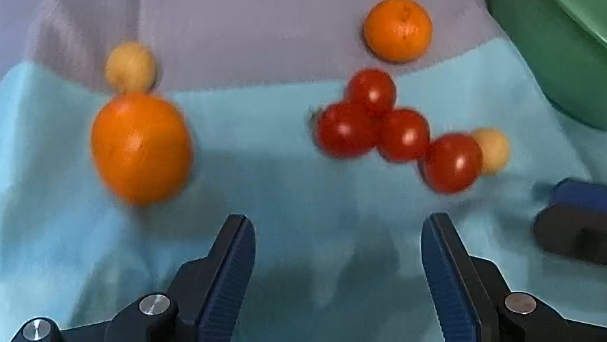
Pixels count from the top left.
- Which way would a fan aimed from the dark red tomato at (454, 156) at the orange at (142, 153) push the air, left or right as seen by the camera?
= left
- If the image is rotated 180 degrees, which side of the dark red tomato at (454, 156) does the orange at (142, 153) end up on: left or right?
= right
